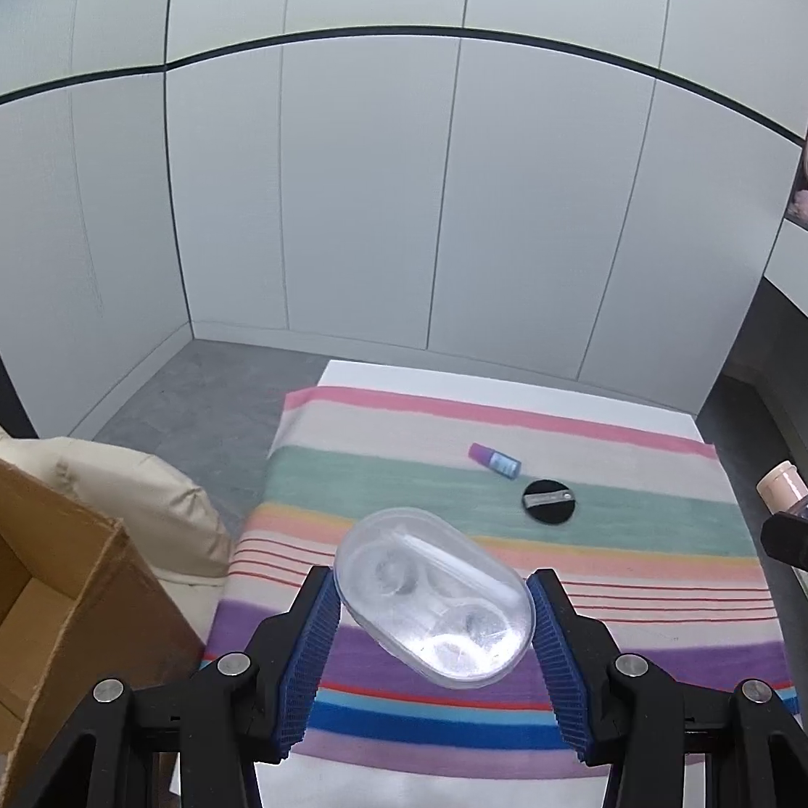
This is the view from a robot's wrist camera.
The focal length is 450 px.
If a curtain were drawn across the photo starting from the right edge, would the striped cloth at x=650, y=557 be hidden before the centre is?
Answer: yes
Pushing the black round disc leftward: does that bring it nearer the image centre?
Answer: yes
